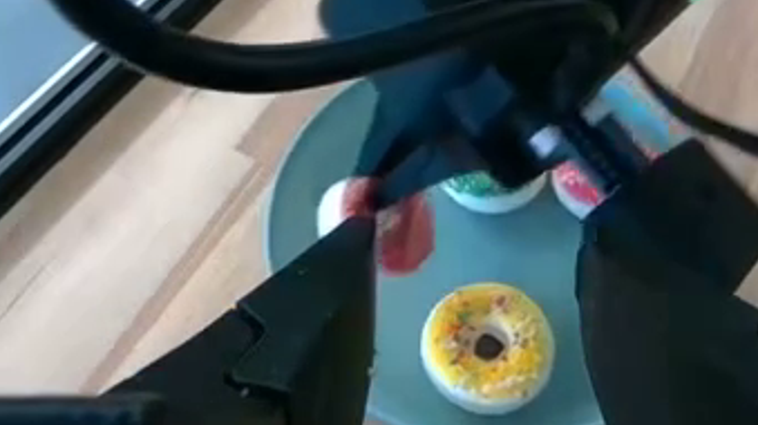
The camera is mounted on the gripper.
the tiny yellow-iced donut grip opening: 4.8 cm
